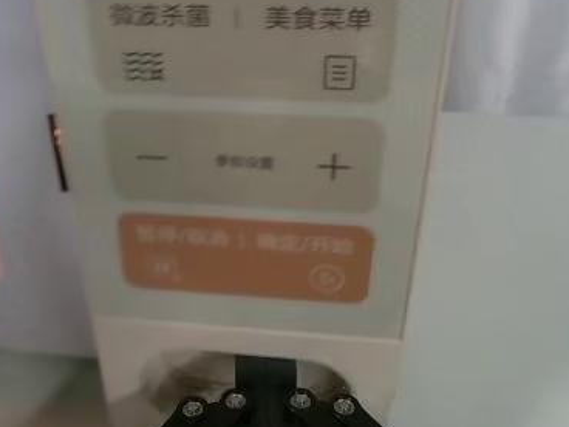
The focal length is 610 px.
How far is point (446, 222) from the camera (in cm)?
29.6
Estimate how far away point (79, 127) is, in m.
0.13
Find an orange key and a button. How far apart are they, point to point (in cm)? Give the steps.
Orange key: at (245, 259), depth ≈ 14.3 cm
Button: at (201, 378), depth ≈ 16.6 cm
Difference across the image ≈ 3.9 cm
Depth difference = 16.6 - 14.3 = 2.3 cm
Straight-line distance = √(difference across the image² + depth difference²) = √(3.9² + 2.3²) = 4.5 cm
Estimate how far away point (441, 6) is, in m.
0.11
